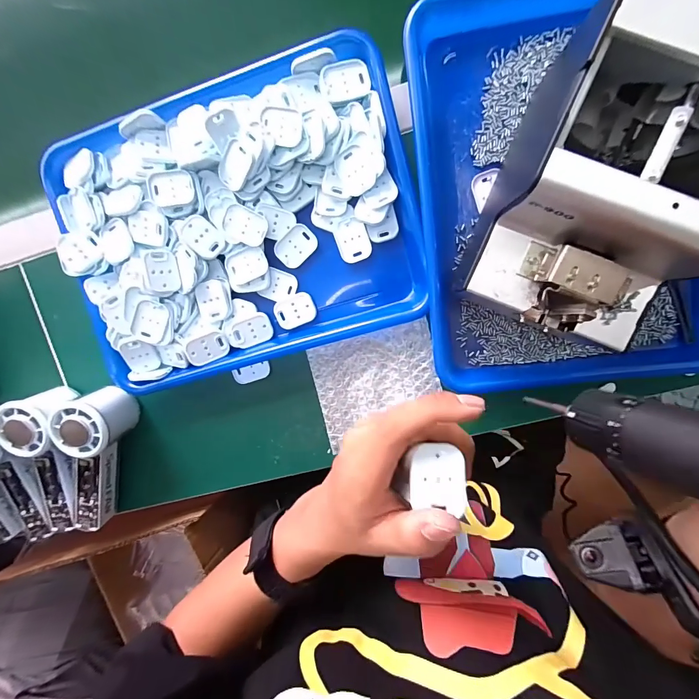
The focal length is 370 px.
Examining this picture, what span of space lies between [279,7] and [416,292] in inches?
40.06

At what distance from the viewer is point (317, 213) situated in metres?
0.34

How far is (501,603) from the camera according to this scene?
268mm

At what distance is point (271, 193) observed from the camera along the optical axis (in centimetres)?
34.5

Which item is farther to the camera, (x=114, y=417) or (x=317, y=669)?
(x=114, y=417)

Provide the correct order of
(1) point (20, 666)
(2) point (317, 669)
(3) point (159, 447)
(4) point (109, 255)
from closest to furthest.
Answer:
(2) point (317, 669) → (4) point (109, 255) → (3) point (159, 447) → (1) point (20, 666)

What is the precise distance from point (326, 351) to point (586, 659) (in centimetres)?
30.0

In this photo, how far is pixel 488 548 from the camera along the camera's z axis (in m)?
0.34

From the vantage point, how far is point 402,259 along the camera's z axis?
350mm

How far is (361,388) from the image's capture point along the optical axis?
0.38m

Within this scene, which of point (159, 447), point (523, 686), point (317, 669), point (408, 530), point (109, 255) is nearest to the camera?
point (408, 530)

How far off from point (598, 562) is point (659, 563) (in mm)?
31

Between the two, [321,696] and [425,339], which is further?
[425,339]

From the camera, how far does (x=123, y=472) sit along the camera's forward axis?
0.42 meters

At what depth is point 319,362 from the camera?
375mm

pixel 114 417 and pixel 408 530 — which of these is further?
pixel 114 417

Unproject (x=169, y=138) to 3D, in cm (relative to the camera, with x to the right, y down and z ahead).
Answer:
(-16.4, -19.2, 33.6)

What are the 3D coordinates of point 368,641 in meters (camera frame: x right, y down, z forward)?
(0.014, 0.211, 0.266)

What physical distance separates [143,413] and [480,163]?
1.395ft

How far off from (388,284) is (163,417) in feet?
0.94

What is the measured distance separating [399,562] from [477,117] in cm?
40.9

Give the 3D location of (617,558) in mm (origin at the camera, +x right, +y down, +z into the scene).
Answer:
(142, 111, 195)

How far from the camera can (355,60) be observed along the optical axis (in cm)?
31.1
